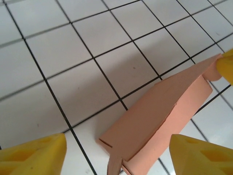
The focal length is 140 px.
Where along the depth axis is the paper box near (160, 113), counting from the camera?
14.1 centimetres
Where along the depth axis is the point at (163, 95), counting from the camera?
18.2 centimetres
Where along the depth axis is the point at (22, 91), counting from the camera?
24.5 centimetres
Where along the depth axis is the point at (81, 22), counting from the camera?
31.8 centimetres
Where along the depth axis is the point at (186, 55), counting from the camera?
33.4 centimetres
